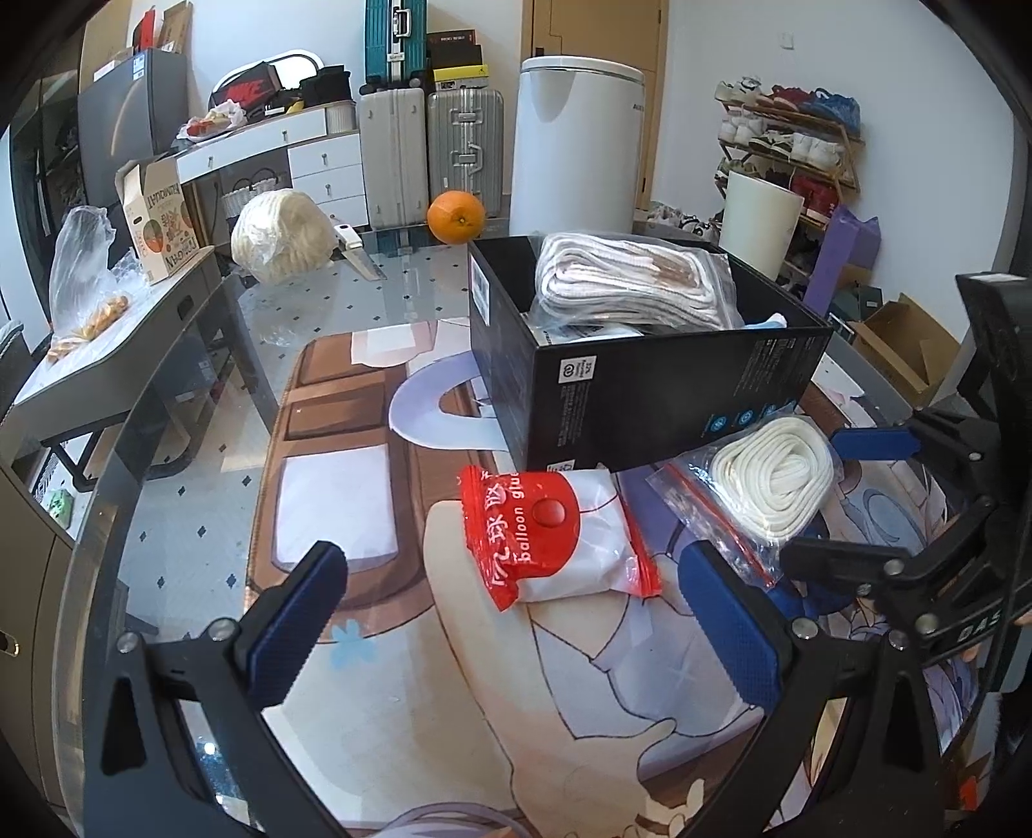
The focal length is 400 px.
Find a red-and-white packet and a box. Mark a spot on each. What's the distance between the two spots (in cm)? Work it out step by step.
Red-and-white packet: at (542, 534), depth ≈ 13.3 cm
Box: at (625, 403), depth ≈ 14.9 cm
Offset across the image ≈ 5.7 cm
Depth offset = 14.9 - 13.3 = 1.6 cm
Distance = sqrt(offset across the image^2 + depth offset^2) = sqrt(5.7^2 + 1.6^2) = 5.9 cm
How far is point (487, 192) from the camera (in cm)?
163.4
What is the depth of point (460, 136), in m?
1.406
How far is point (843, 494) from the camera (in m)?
0.171
